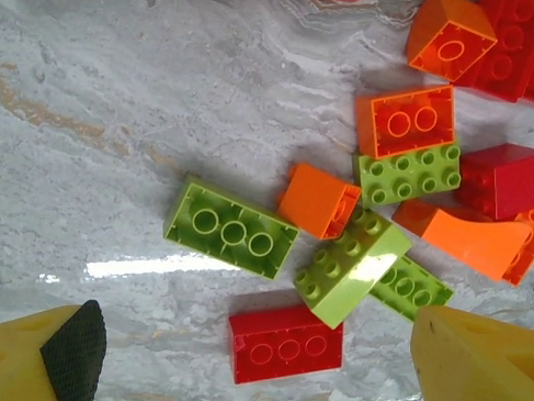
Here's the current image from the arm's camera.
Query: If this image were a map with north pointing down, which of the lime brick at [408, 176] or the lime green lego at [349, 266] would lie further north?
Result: The lime green lego.
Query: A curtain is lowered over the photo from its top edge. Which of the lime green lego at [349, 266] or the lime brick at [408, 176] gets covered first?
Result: The lime brick.
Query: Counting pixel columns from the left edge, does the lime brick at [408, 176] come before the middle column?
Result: No.
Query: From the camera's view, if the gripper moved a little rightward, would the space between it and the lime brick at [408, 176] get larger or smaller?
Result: Smaller.
